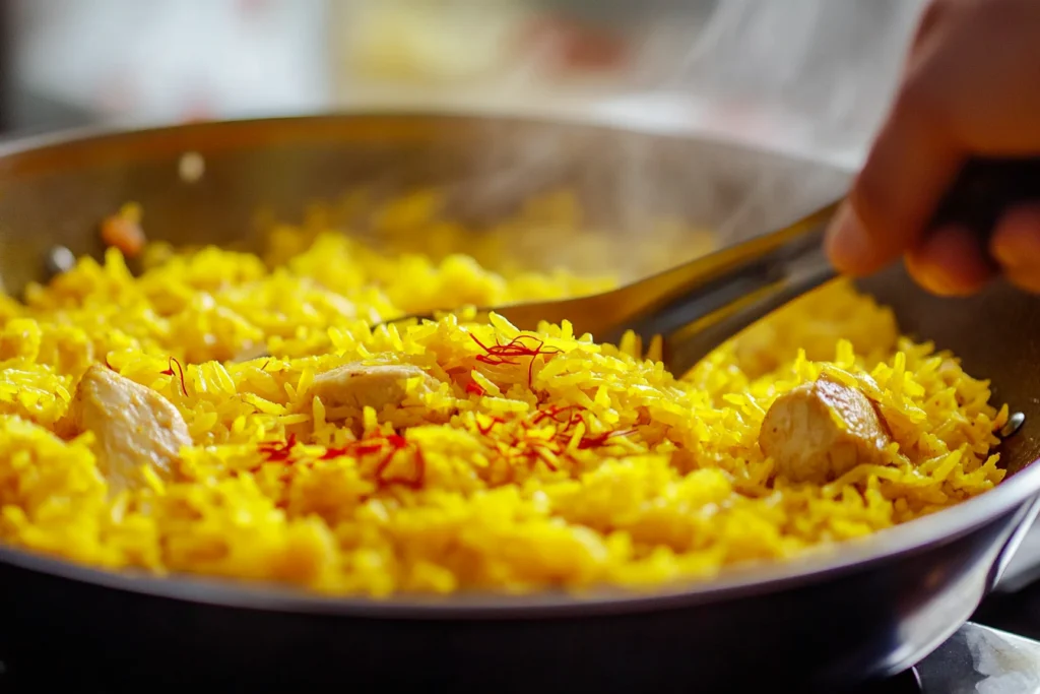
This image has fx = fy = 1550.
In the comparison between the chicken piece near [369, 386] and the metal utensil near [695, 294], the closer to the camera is the chicken piece.
